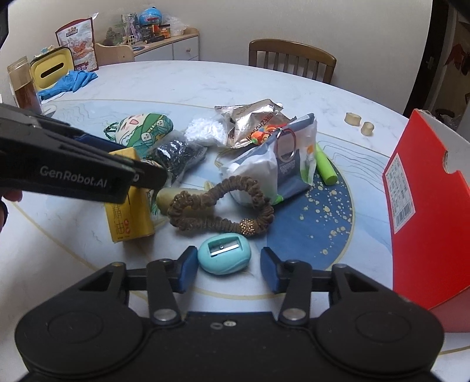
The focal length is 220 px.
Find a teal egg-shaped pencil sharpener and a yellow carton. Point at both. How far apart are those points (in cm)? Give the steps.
Teal egg-shaped pencil sharpener: at (223, 257), depth ≈ 15.2 cm
Yellow carton: at (129, 214), depth ≈ 15.4 cm
Gap across the image ≈ 7.7 cm
Depth gap = 15.4 - 15.2 = 0.2 cm
Distance = √(gap across the image² + depth gap²) = √(7.7² + 0.2²) = 7.7 cm
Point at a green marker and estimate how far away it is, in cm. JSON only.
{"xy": [325, 167], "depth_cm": 23.0}
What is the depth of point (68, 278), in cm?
14.6
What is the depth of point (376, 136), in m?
0.32
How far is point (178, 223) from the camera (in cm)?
17.1
